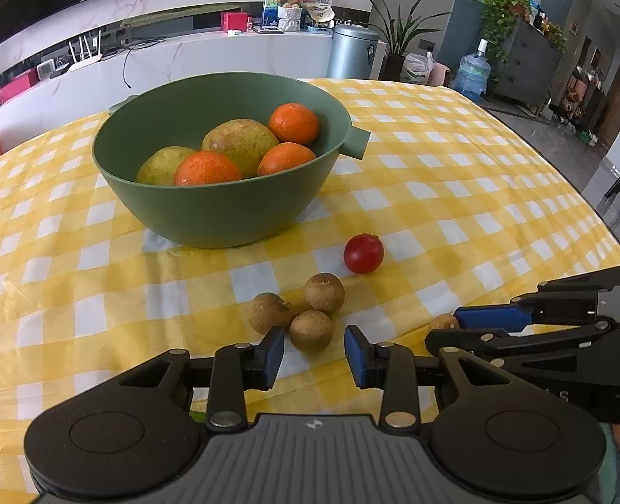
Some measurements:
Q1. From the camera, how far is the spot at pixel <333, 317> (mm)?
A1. Around 191 millimetres

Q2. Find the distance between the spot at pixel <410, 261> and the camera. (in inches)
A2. Around 9.0 inches

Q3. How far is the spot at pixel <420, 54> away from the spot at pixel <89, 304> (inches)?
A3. Around 103.2 inches

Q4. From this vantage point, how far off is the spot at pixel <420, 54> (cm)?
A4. Around 190.7 centimetres

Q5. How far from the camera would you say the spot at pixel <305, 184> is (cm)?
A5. Around 17.3 centimetres

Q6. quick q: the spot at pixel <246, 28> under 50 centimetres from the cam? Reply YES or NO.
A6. NO

